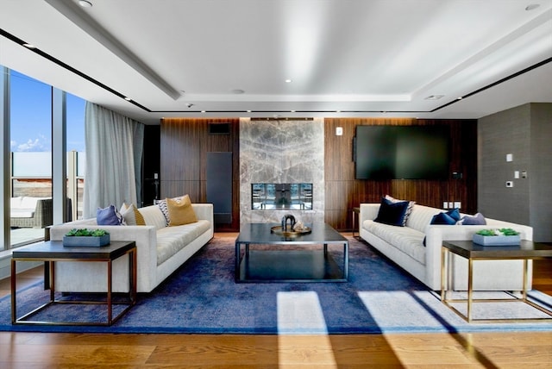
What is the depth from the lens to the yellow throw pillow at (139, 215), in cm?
340.6
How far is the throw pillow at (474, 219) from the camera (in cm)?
297.5
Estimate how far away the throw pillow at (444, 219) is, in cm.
309.4
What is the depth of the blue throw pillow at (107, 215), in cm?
295.1
